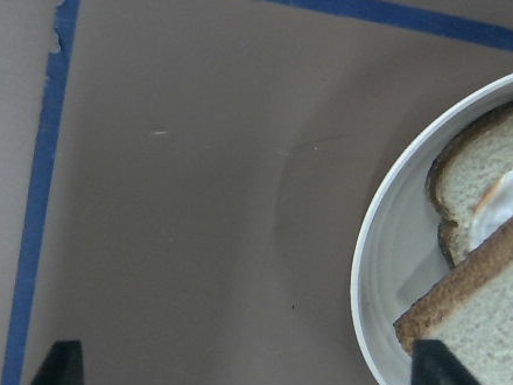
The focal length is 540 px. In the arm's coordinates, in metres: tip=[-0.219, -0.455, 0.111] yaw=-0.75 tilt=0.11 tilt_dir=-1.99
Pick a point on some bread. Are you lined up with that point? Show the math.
Bread: pixel (498, 309)
Going straight down, the gripper lands at: (217, 227)
Offset right in the picture ≈ 0.123 m
Offset up in the picture ≈ -0.029 m
Picture right, in the arm's axes = (cos(yaw), sin(yaw)) = (cos(-0.75), sin(-0.75)) = (0.732, -0.682)
Picture up, in the arm's axes = (-sin(yaw), cos(yaw)) = (0.682, 0.732)
Move = offset right · picture right + offset up · picture up = 0.123 · (0.732, -0.682) + (-0.029) · (0.682, 0.732) = (0.070, -0.105) m
Goal = tip + move = (-0.219, -0.455) + (0.070, -0.105) = (-0.149, -0.560) m
Length of the move = √(0.070² + (-0.105)²) = 0.126 m
Lined up (within 0.02 m)? 0.126 ≥ 0.02, so no
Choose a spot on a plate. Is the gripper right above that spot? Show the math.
Plate: pixel (398, 260)
Going straight down, the gripper lands at: (217, 227)
Offset right in the picture ≈ 0.089 m
Offset up in the picture ≈ -0.017 m
Picture right, in the arm's axes = (cos(yaw), sin(yaw)) = (cos(-0.75), sin(-0.75)) = (0.732, -0.682)
Picture up, in the arm's axes = (-sin(yaw), cos(yaw)) = (0.682, 0.732)
Move = offset right · picture right + offset up · picture up = 0.089 · (0.732, -0.682) + (-0.017) · (0.682, 0.732) = (0.054, -0.073) m
Goal = tip + move = (-0.219, -0.455) + (0.054, -0.073) = (-0.165, -0.528) m
Length of the move = √(0.054² + (-0.073)²) = 0.091 m
Lined up (within 0.02 m)? 0.091 ≥ 0.02, so no
